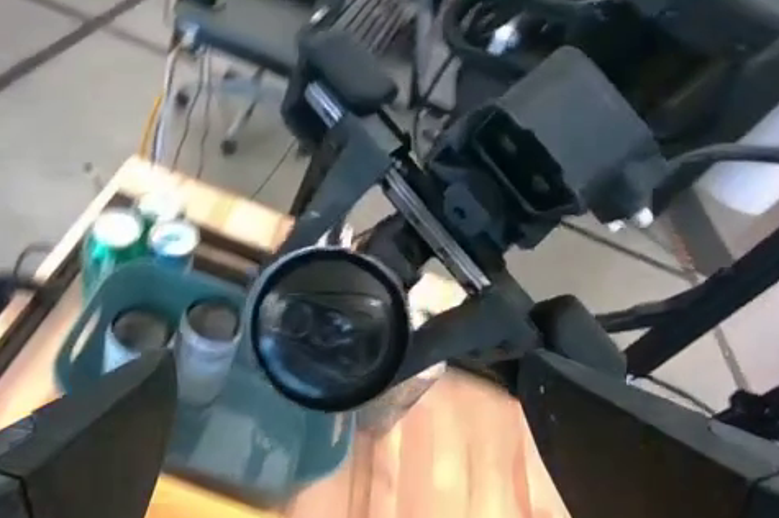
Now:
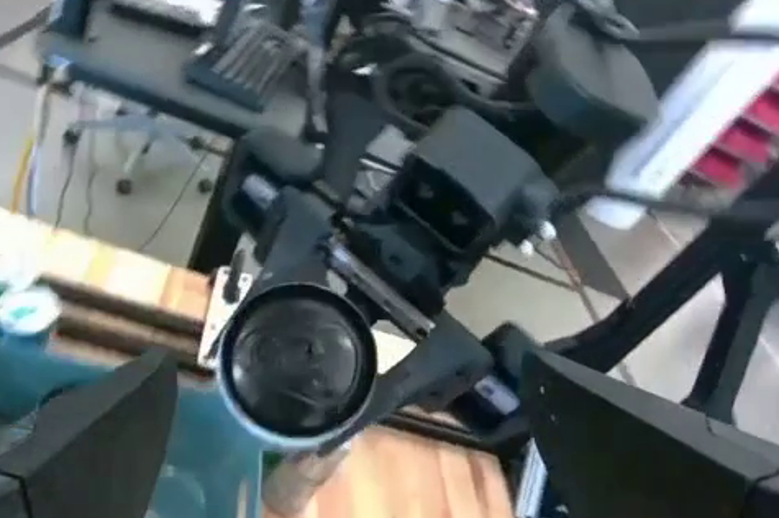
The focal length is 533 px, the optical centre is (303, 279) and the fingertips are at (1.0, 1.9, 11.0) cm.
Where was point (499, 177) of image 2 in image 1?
[597, 151]
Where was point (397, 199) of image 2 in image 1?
[475, 141]
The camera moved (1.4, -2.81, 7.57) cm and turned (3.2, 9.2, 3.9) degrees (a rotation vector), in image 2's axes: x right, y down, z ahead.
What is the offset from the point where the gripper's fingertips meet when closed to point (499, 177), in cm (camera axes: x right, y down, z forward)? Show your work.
Same point in image 1: (597, 151)
Lens distortion: too large to triangulate
Depth by eye ≈ 21.0 cm
Right of the camera = (x - centre x) * depth / focal length = (499 - 303) * 21.0 / 533 = 7.7 cm
Down from the camera = (y - centre y) * depth / focal length = (177 - 279) * 21.0 / 533 = -4.0 cm
From the fingertips = (right, down, depth) - fingertips = (7.7, -4.0, 21.0) - (1.0, 1.9, 11.0) = (6.7, -5.9, 10.0) cm
If I closed now, would that point be between the fingertips? no
